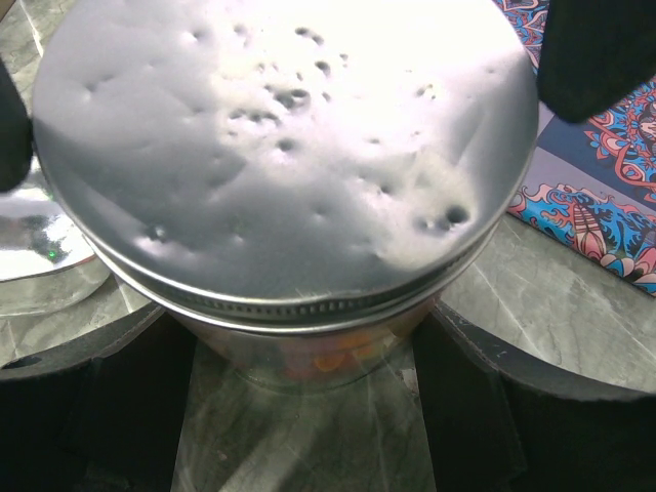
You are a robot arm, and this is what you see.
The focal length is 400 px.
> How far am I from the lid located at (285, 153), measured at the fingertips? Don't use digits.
Ten centimetres
